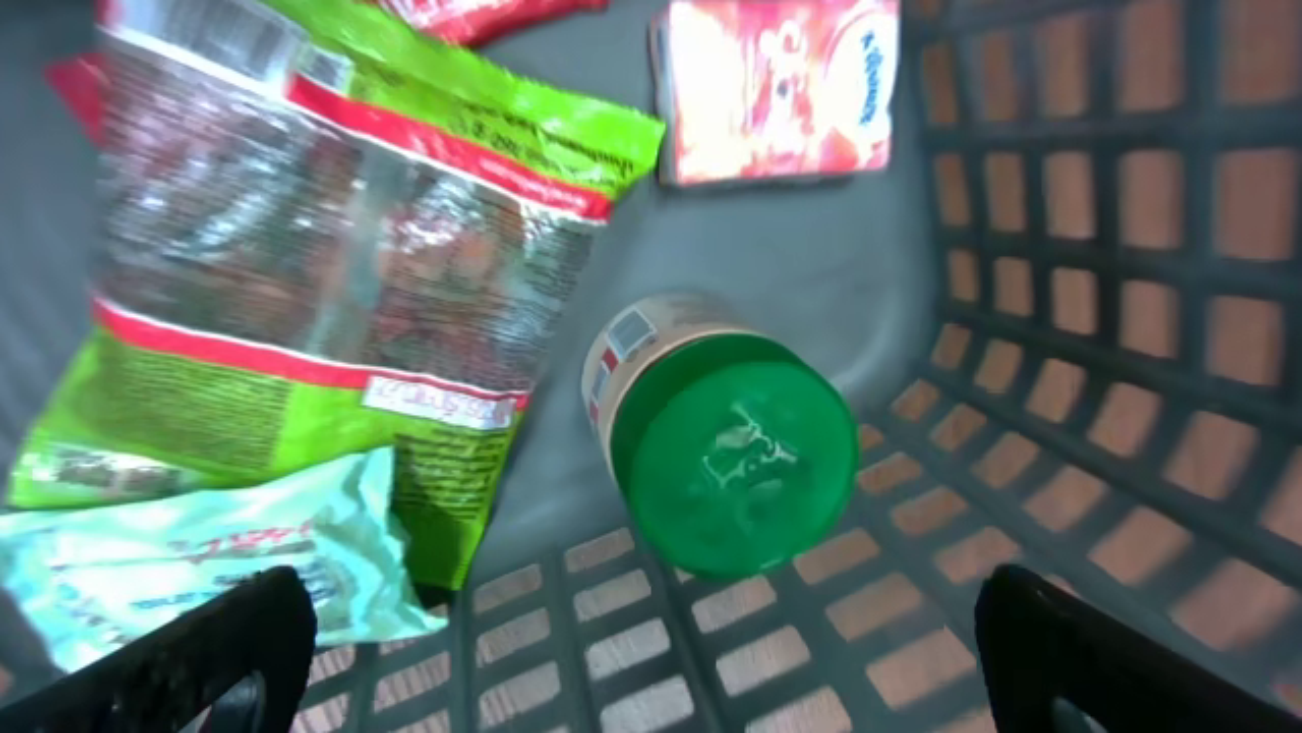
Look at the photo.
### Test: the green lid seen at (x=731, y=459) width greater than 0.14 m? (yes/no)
No

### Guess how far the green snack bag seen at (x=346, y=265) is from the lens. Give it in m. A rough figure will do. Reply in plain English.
Its depth is about 0.18 m.

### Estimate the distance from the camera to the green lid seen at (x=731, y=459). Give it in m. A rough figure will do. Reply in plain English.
About 0.17 m.

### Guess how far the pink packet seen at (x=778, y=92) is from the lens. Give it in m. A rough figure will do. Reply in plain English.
The camera is 0.21 m from the pink packet seen at (x=778, y=92).

